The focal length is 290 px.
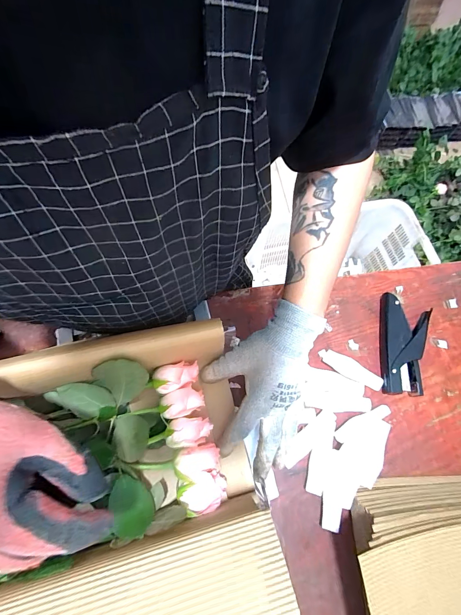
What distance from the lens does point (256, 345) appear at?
29.8 cm

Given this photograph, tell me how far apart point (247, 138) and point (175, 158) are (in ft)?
0.142

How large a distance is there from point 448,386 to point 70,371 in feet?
1.662

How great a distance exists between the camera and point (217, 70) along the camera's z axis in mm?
134

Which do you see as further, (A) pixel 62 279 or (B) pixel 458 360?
(B) pixel 458 360

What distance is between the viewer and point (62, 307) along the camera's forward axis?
0.790 feet

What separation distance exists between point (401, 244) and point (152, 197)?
127.8cm

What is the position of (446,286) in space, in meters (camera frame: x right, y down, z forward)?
(0.370, -0.035, 0.503)

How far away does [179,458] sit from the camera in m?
0.285

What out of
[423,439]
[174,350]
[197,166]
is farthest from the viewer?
[423,439]

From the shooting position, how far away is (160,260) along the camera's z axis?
0.720ft

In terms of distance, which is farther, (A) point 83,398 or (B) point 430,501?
(B) point 430,501

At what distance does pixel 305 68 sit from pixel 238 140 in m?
0.067

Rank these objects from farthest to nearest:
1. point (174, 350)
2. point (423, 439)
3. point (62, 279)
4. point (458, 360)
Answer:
point (458, 360), point (423, 439), point (174, 350), point (62, 279)

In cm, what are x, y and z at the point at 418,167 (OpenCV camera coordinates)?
(93.3, -69.2, 145.4)

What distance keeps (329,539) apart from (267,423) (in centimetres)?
19.9

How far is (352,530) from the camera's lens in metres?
0.362

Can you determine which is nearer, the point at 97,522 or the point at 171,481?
the point at 97,522

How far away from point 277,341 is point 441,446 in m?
0.319

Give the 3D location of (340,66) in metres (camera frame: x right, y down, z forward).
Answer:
(0.071, -0.154, 0.187)

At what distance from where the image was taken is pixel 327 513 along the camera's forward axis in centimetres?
36.2

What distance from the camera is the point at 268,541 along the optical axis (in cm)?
21.0

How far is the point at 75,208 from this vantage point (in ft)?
0.542
